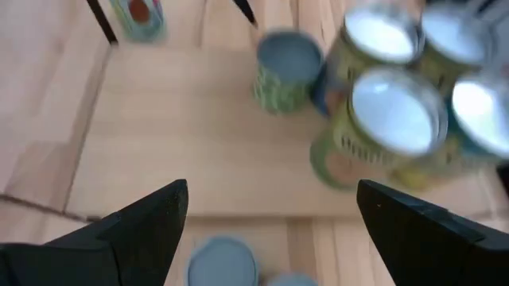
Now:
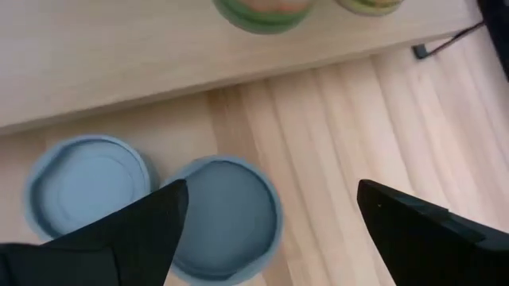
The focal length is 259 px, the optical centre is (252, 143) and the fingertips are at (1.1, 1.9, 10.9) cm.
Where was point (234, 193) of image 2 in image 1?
out of view
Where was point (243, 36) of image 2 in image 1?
[324, 190]
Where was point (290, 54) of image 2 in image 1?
[351, 207]
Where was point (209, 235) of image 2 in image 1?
out of view
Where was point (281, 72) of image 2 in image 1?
[343, 215]
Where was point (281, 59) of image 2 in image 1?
[345, 209]
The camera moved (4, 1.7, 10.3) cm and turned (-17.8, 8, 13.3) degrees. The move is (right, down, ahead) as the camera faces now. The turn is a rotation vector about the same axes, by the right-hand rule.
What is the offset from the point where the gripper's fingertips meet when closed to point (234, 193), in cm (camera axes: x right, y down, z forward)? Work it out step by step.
In image 1: out of view, so can't triangulate
Depth by eye ≈ 14.0 cm
Right of the camera = (x - centre x) × depth / focal length = (234 - 252) × 14.0 / 259 = -1.0 cm
Down from the camera = (y - centre y) × depth / focal length = (193 - 143) × 14.0 / 259 = 2.7 cm
Offset = (right, down, depth) - fingertips = (-1.0, 2.7, 14.0) - (1.1, 1.9, 10.9) = (-2.1, 0.8, 3.1) cm
Between the fingers? no
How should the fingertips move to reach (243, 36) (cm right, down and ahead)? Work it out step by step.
In image 1: (324, 190)
Lens distortion: small
Corrected for the turn = (324, 190) rotated by (17.8, -8, -13.3) degrees = (286, 96)
Shift in y = 96 - 36 = 60 px
Pixels from centre = 96 - 143 = -47 px
Depth = (focal length × move down - pixels from centre × move ahead) / shift = (259 × 1.7 - (-47) × 10.3) / 60 = (440.3 - (-484.1)) / 60 = 924.4 / 60 = 15.4 cm
Right of the camera = (x - centre x) × depth / focal length = (243 - 252) × 15.4 / 259 = -0.5 cm
Down from the camera = (y - centre y) × depth / focal length = (36 - 143) × 15.4 / 259 = -6.4 cm
Offset = (right, down, depth) - fingertips = (-0.5, -6.4, 15.4) - (1.1, 1.9, 10.9) = (-1.6, -8.3, 4.5) cm
Between the fingers? no
